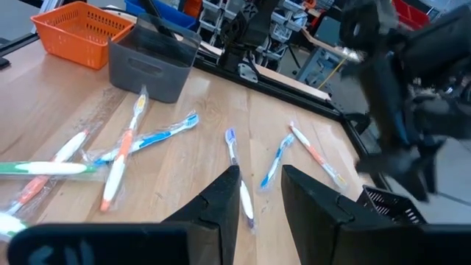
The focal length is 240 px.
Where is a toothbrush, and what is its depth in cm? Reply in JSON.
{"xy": [334, 175], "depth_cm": 48.2}
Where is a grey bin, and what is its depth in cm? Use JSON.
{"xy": [154, 71], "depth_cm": 39.6}
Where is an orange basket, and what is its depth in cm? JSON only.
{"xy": [77, 26], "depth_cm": 48.7}
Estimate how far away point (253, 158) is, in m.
0.42
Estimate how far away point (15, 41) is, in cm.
39.8
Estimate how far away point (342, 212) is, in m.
0.06
